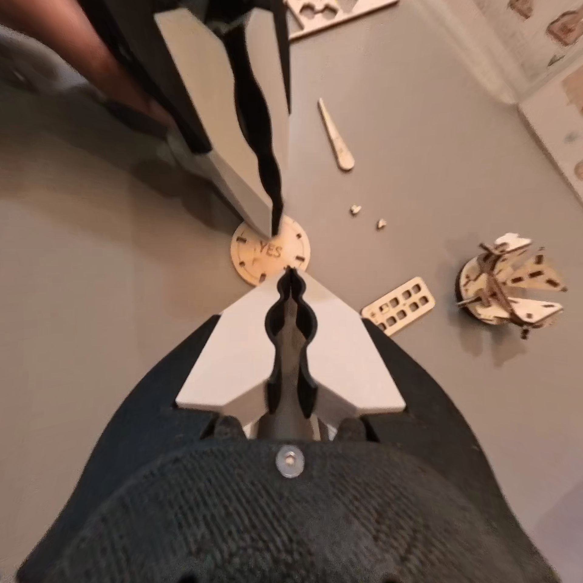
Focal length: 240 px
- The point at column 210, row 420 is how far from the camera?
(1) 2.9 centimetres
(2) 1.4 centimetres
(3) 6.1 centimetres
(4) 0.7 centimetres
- 3
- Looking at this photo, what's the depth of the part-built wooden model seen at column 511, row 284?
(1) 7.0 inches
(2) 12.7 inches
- 1
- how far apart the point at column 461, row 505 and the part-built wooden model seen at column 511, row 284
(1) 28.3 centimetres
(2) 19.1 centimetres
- 2
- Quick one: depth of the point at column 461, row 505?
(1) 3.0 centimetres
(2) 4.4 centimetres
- 2
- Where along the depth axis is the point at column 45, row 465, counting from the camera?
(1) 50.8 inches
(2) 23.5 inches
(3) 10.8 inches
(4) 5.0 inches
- 4
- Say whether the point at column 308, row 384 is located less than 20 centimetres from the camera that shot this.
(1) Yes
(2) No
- 1
